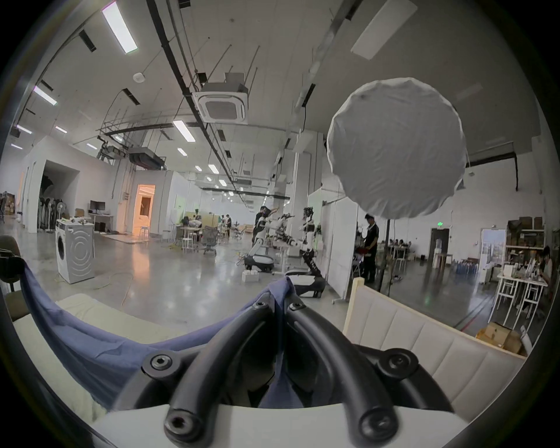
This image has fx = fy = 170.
The estimated depth of point column 369, row 123 from the camera is 0.64 m.
The range from the camera to the round white diffuser located at column 396, row 148 is 0.65 m.
The range from the camera to point column 247, row 173 is 7.58 m.
The photo places point column 297, row 178 at a depth of 6.00 m.
Of point column 311, row 279 and point column 287, row 127, the camera is farther from point column 287, row 127.
The photo places point column 262, row 262 at a depth of 3.76 m.
The camera is separated from point column 314, row 268 by 2.73 m.
The distance of the round white diffuser located at column 396, row 148 from point column 314, row 268 is about 2.38 m.
